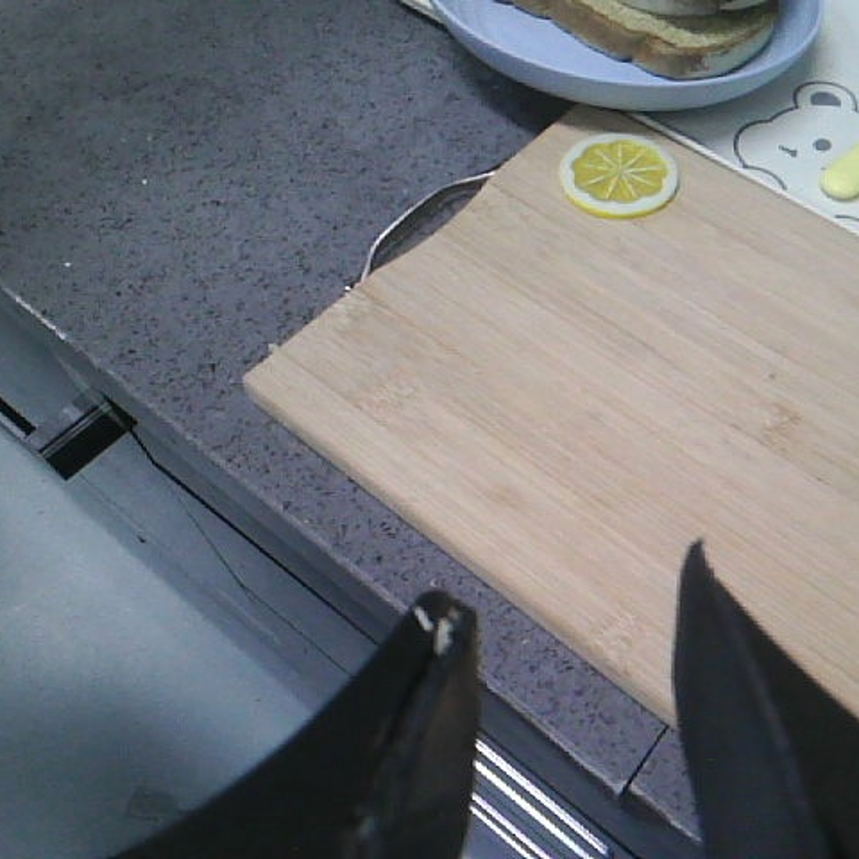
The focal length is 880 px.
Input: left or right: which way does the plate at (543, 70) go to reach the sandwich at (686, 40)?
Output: right
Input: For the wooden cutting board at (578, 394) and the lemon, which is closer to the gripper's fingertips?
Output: the wooden cutting board
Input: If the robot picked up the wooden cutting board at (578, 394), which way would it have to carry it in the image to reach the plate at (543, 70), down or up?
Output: up
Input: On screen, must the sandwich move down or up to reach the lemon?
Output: down
